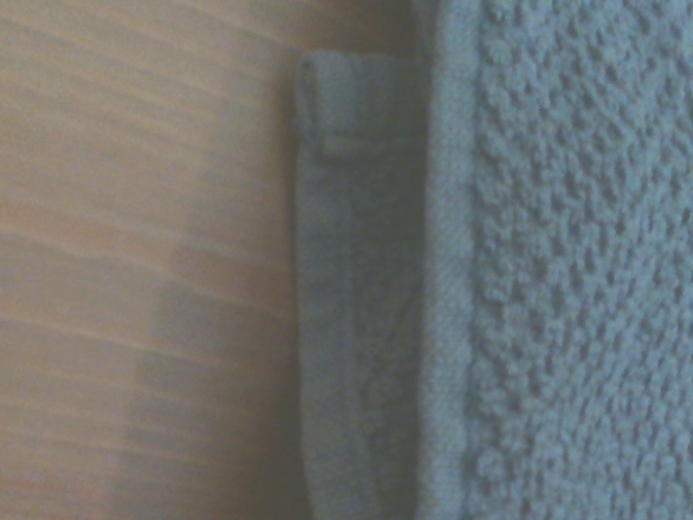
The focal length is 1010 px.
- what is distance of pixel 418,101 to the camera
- approx. 15.8 centimeters
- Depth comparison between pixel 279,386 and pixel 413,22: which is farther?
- pixel 413,22
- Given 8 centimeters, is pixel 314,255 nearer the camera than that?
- no
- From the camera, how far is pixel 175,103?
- approx. 14.5 centimeters
